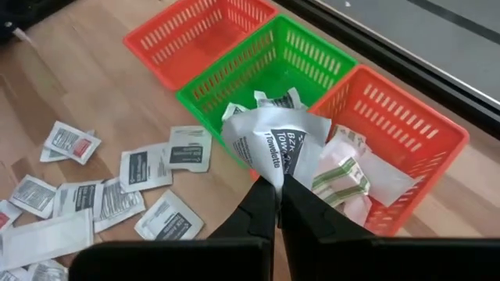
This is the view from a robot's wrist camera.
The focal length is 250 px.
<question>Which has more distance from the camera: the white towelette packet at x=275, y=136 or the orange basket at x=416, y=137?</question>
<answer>the orange basket</answer>
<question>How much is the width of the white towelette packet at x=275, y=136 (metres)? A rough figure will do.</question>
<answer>around 0.05 metres</answer>
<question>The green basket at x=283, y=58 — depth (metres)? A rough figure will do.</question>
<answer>around 0.32 metres</answer>
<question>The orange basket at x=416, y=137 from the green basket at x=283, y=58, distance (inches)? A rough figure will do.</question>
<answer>around 7 inches</answer>
